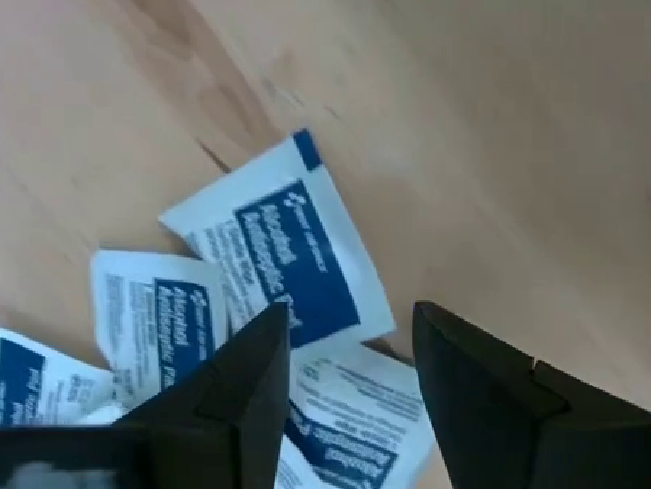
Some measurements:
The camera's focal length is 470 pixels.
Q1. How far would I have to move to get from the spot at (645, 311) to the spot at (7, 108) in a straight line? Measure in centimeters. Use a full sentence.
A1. The real-world distance between the spot at (645, 311) and the spot at (7, 108) is approximately 17.1 cm.

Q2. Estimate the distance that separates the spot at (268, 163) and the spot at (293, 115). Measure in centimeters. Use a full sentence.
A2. From the spot at (268, 163) to the spot at (293, 115) it is 1.2 cm.

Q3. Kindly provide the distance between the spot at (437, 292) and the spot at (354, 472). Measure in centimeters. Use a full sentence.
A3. The spot at (437, 292) and the spot at (354, 472) are 5.4 cm apart.

